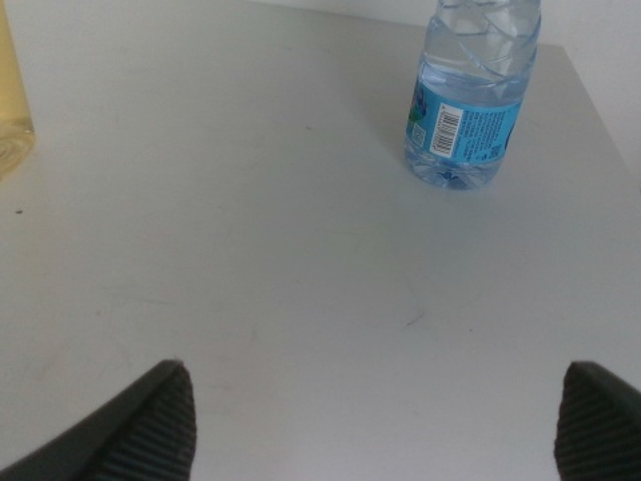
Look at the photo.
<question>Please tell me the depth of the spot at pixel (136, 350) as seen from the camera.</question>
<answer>27.3cm</answer>
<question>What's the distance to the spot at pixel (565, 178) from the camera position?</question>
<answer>41.3cm</answer>
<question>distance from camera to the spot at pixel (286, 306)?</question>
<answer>30.1cm</answer>
